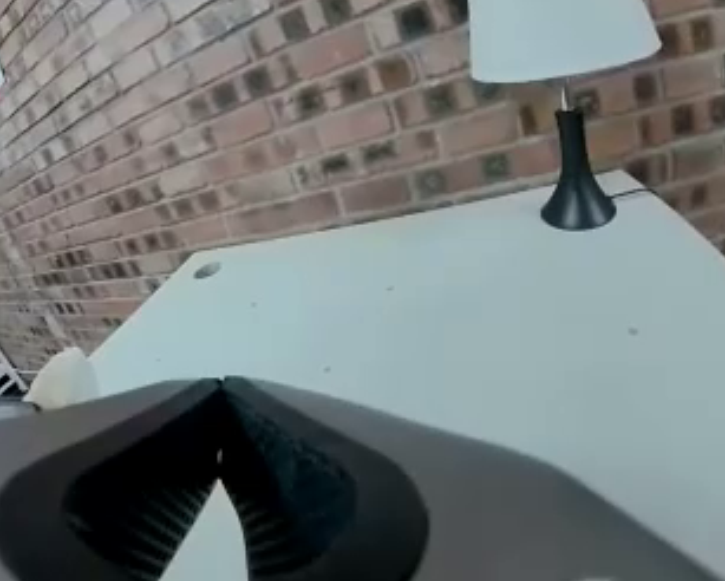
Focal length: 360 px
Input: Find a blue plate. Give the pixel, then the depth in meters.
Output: The camera can't see the blue plate from here.
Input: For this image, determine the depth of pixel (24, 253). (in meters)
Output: Approximately 0.873 metres.
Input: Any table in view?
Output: Yes.
